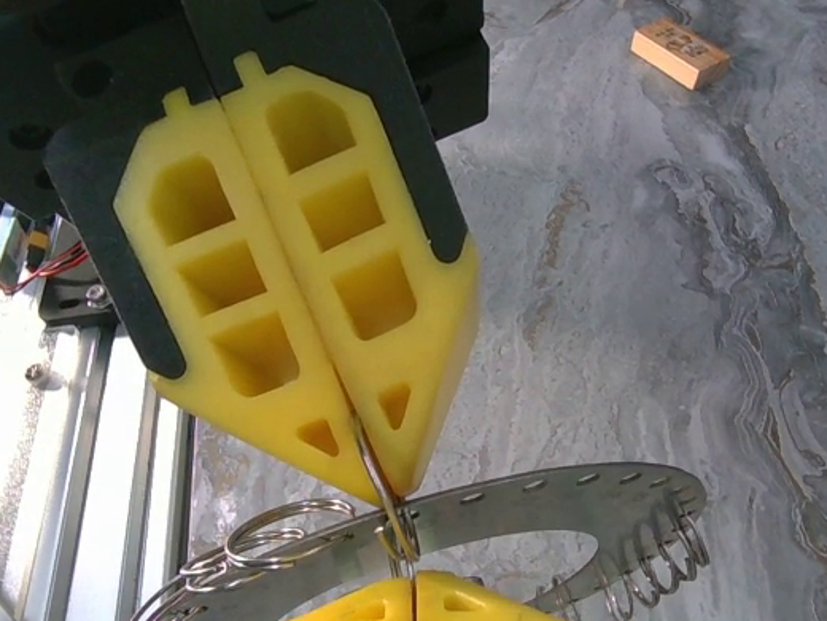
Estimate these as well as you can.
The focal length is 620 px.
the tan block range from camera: 40.1 cm
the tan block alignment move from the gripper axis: right by 18.7 cm and up by 8.4 cm
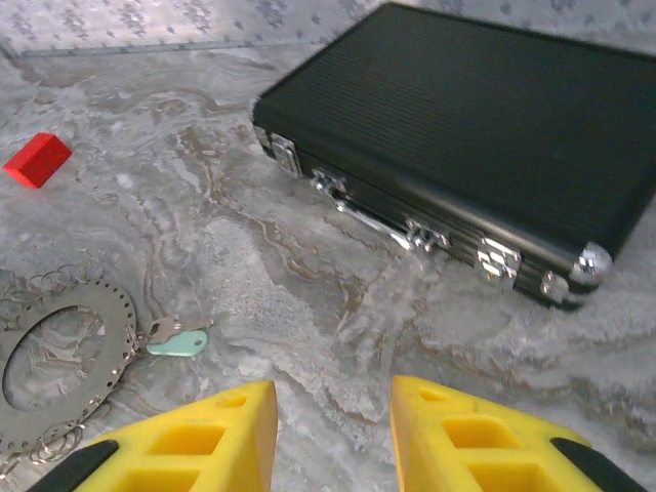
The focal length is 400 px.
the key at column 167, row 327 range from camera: 31.4 cm
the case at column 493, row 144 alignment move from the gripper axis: right by 11.0 cm and up by 2.0 cm
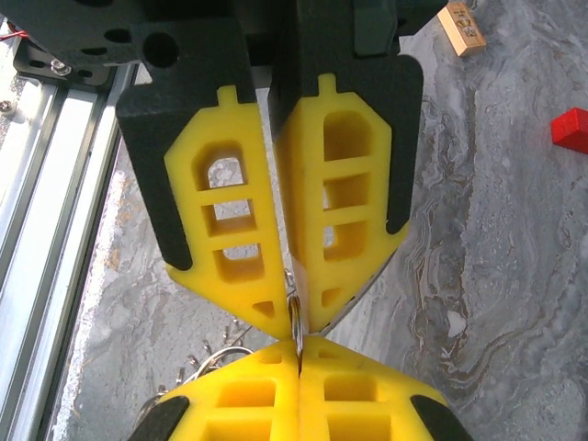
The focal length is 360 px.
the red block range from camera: 37.1 cm
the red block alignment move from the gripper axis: right by 28.8 cm and up by 0.3 cm
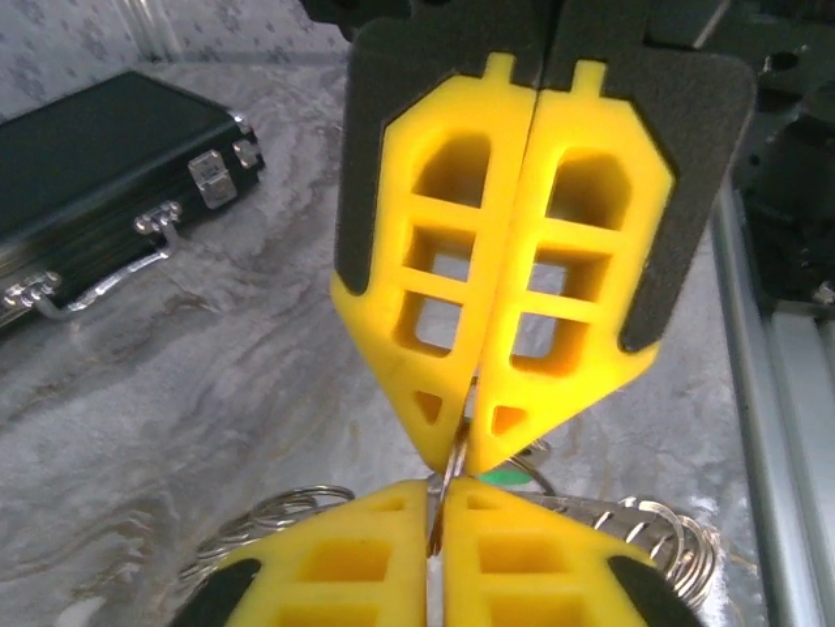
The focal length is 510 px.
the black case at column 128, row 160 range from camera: 37.3 cm
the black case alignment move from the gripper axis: left by 22.2 cm and up by 1.3 cm
